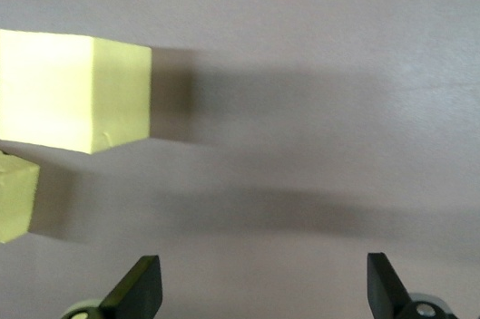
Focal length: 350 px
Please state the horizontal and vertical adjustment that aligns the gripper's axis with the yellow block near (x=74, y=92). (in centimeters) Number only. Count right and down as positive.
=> [-10.5, -7.7]
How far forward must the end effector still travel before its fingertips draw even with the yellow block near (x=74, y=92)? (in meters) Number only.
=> 0.037
